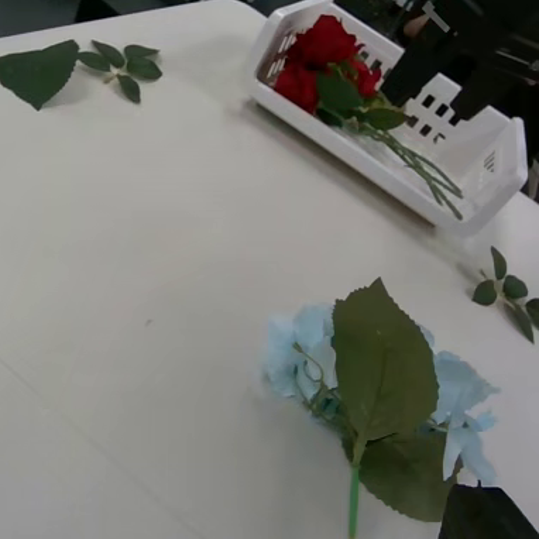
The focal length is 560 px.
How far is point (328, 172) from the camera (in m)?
0.706
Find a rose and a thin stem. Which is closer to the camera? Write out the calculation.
Rose: pixel (328, 38), depth ≈ 70.7 cm
Thin stem: pixel (354, 471), depth ≈ 37.2 cm
Compare the depths: 37.2 < 70.7
Closer to the camera: thin stem
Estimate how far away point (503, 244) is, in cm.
78.1
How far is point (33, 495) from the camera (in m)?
0.293
